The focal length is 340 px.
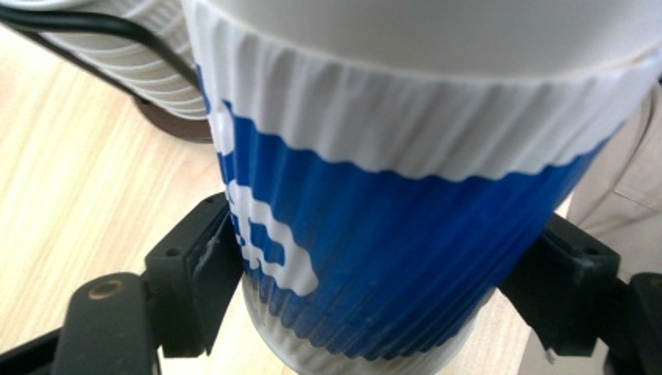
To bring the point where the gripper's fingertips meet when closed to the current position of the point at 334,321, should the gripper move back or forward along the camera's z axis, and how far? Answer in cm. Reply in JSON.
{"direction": "back", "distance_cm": 4.5}

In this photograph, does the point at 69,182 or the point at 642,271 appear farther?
the point at 642,271

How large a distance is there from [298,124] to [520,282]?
6.9 cm

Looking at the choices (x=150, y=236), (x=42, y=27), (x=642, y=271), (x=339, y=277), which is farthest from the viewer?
(x=642, y=271)

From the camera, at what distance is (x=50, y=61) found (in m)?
0.243

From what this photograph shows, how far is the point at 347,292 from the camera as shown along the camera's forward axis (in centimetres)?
6.2

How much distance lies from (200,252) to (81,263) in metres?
0.217

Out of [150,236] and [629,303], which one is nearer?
[629,303]

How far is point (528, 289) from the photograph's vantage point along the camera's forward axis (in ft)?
0.256

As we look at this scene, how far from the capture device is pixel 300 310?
0.071m

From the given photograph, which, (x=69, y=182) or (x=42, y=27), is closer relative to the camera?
(x=42, y=27)

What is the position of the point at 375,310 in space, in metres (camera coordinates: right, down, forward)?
(0.008, 0.023, 0.065)

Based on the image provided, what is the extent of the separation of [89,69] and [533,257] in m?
0.207

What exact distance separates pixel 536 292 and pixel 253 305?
0.067m

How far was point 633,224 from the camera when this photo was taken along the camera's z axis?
0.310 metres

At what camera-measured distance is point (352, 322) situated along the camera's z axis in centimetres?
6.8

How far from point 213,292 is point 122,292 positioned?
18mm

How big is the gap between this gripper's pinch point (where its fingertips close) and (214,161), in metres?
0.154

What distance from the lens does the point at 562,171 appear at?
4.8cm

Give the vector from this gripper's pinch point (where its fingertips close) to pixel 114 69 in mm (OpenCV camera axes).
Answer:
(-109, -61, 40)

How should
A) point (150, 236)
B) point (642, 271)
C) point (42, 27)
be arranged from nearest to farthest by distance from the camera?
point (42, 27) < point (150, 236) < point (642, 271)

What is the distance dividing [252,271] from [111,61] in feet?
0.423

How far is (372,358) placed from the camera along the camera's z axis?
0.251ft

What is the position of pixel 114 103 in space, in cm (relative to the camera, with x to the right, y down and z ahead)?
(-15.5, -6.0, 24.0)

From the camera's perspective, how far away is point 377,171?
0.149ft

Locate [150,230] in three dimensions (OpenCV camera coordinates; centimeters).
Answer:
(-12.4, 2.9, 23.1)

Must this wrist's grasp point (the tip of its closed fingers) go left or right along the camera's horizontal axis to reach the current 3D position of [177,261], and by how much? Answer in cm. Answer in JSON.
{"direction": "left", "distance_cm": 3.9}
